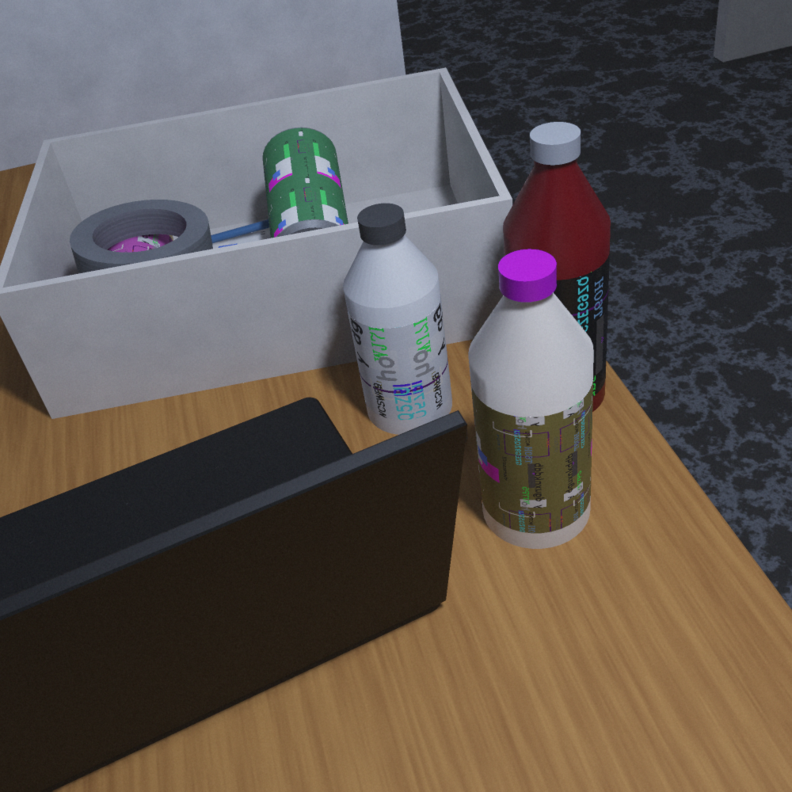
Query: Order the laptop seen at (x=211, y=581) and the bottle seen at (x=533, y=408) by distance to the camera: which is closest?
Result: The laptop
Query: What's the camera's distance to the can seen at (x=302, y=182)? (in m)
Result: 0.757 metres
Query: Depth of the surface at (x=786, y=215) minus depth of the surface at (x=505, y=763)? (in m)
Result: 1.557 metres
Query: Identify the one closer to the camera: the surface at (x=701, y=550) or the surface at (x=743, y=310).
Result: The surface at (x=701, y=550)
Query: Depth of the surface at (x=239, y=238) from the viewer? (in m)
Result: 0.845 metres
